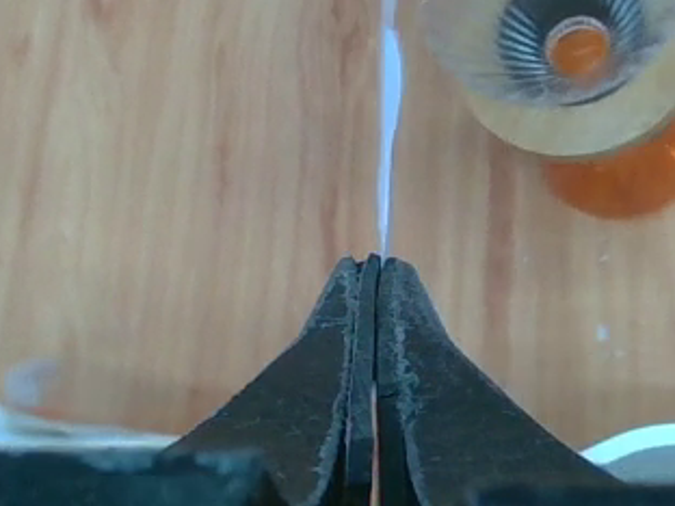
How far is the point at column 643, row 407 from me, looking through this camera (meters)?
0.457 meters
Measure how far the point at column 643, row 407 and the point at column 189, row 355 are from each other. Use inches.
10.2 inches
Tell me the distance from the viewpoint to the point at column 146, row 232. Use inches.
23.3 inches
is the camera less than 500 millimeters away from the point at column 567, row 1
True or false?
true
